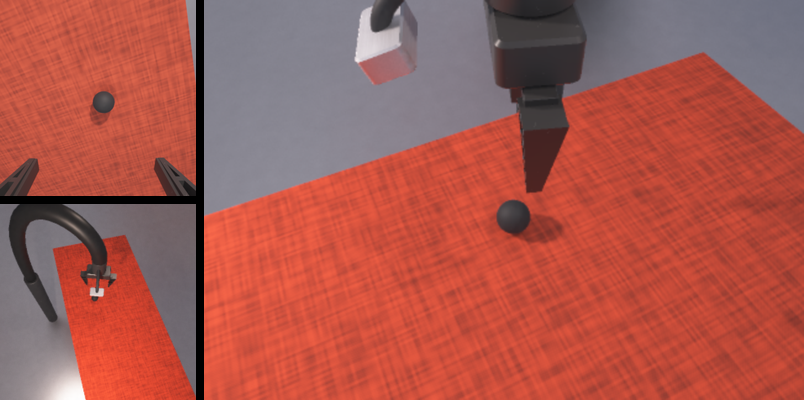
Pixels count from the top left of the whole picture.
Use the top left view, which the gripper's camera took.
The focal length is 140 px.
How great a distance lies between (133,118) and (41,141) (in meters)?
0.202

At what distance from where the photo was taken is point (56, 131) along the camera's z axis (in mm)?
292

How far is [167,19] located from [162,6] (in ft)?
0.073

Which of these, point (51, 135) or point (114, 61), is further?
point (51, 135)

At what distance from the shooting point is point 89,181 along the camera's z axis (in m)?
0.340

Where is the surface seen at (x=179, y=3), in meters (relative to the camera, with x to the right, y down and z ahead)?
(0.129, -0.149, 0.221)

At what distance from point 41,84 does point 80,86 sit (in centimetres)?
7.2

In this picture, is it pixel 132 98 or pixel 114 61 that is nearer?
pixel 114 61

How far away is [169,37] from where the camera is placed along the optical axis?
237mm

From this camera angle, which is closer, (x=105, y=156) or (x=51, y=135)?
(x=51, y=135)

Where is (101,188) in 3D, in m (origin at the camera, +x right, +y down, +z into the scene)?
(0.007, 0.226, 0.348)

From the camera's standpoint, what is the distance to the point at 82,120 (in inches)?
11.22

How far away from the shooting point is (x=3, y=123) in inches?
11.18

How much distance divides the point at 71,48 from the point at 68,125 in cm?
14.9

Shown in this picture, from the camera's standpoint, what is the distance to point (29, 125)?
11.27 inches

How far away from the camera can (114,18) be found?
226mm

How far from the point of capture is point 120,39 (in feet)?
0.776

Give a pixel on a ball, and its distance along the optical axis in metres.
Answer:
[103, 102], 0.232 metres
